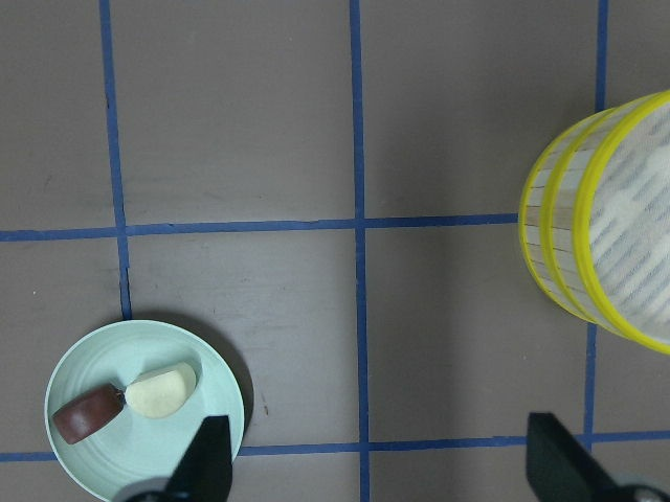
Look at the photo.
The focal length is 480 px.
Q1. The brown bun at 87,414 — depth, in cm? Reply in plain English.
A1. 46.7 cm or so.

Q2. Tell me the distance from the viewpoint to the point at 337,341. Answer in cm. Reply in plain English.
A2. 50.6 cm.

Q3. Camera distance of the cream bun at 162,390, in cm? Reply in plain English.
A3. The camera is 46.6 cm from the cream bun at 162,390.

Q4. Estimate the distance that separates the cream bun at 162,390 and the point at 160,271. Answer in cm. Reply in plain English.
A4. They're about 11.8 cm apart.

